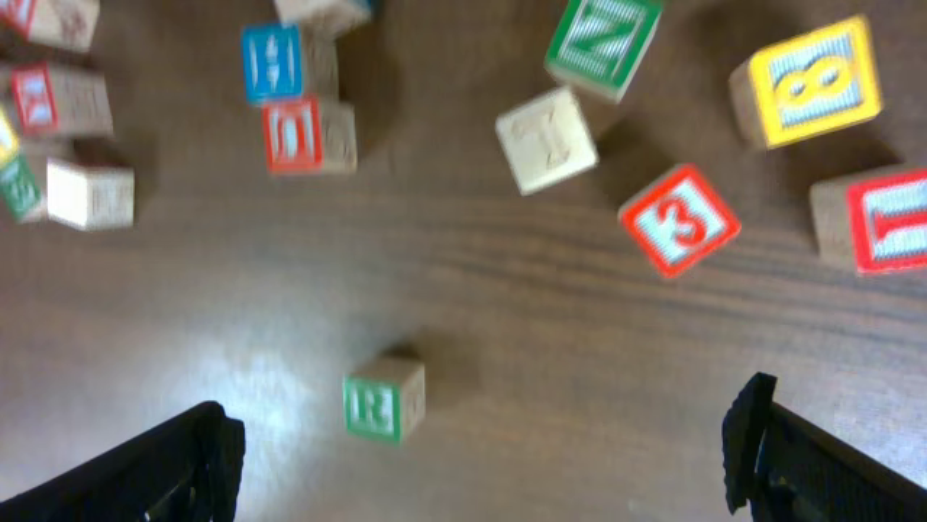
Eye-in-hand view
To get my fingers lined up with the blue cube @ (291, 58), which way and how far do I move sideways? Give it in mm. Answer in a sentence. To line the gripper up with the blue cube @ (291, 58), it needs to move 73 mm left.
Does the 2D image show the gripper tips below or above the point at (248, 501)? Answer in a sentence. The gripper tips appear above the point at (248, 501) in the 2D image.
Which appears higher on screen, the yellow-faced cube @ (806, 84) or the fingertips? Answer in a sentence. In the 2D image, the yellow-faced cube @ (806, 84) appears higher than the fingertips.
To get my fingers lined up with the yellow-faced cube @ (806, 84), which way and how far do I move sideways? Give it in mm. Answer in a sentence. To line the gripper up with the yellow-faced cube @ (806, 84), it needs to move 108 mm right.
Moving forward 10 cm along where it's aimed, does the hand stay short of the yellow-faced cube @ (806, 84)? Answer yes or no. No
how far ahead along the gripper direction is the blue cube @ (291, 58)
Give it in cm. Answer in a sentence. Moving straight along its axis, the tool tip reaches the level of the blue cube @ (291, 58) after 14.6 cm.
